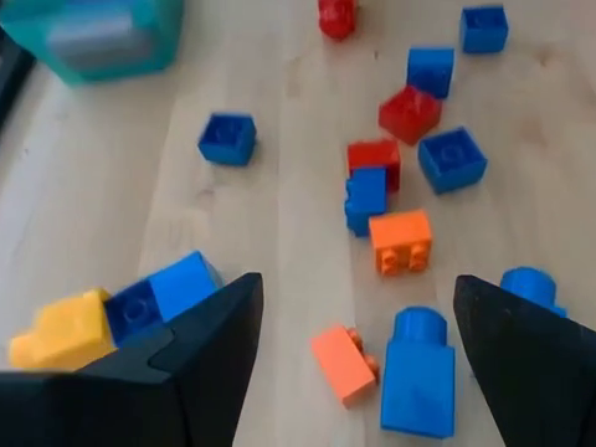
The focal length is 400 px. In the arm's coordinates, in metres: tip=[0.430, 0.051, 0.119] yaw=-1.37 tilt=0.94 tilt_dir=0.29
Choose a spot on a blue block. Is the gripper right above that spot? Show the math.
Blue block: at (417, 371)
Where the gripper would land: (373, 378)
Offset right in the picture ≈ 0.020 m
Offset up in the picture ≈ 0.002 m
Picture right, in the arm's axes = (cos(yaw), sin(yaw)) = (cos(-1.37), sin(-1.37)) = (0.199, -0.980)
Picture up, in the arm's axes = (-sin(yaw), cos(yaw)) = (0.980, 0.199)
Move = offset right × picture right + offset up × picture up = 0.020 × (0.199, -0.980) + 0.002 × (0.980, 0.199) = (0.006, -0.019) m
Target = tip + move = (0.430, 0.051) + (0.006, -0.019) = (0.436, 0.032) m
Length of the move = √(0.006² + (-0.019)²) = 0.01992 m
Lined up (within 0.02 m)? 0.01992 < 0.02, so yes
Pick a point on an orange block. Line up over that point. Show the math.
Orange block: at (402, 242)
Where the gripper would land: (373, 378)
Offset right in the picture ≈ 0.020 m
Offset up in the picture ≈ 0.068 m
Picture right, in the arm's axes = (cos(yaw), sin(yaw)) = (cos(-1.37), sin(-1.37)) = (0.199, -0.980)
Picture up, in the arm's axes = (-sin(yaw), cos(yaw)) = (0.980, 0.199)
Move = offset right × picture right + offset up × picture up = 0.020 × (0.199, -0.980) + 0.068 × (0.980, 0.199) = (0.071, -0.006) m
Target = tip + move = (0.430, 0.051) + (0.071, -0.006) = (0.501, 0.045) m
Length of the move = √(0.071² + (-0.006)²) = 0.071 m
Lined up to begin with (within 0.02 m)? 0.071 ≥ 0.02, so no
